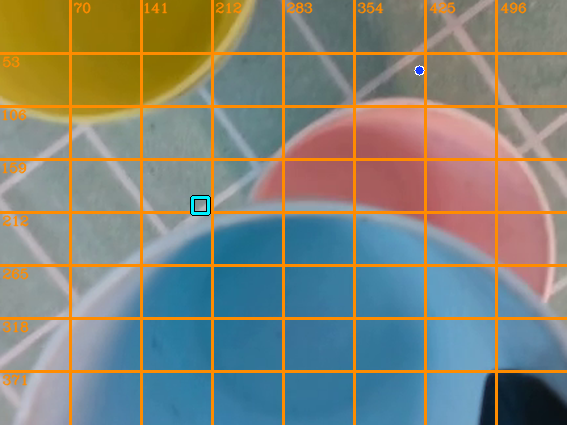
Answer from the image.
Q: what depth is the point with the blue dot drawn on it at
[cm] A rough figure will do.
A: 26 cm.
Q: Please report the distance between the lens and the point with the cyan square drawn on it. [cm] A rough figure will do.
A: 26 cm.
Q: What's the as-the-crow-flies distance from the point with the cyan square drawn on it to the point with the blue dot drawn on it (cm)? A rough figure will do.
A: 8 cm.
